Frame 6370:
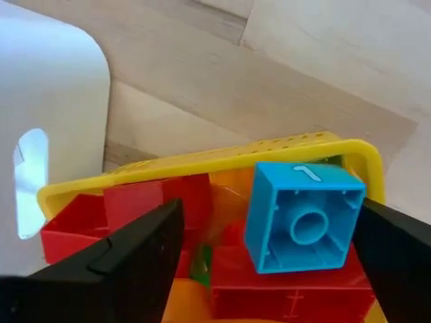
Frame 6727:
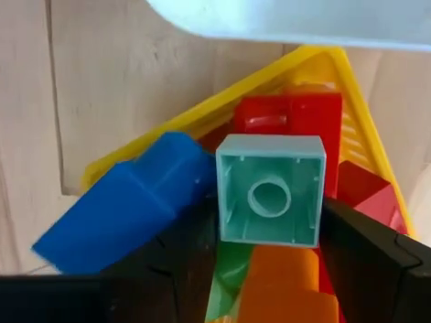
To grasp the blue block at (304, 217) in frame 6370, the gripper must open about 1.4 inches.
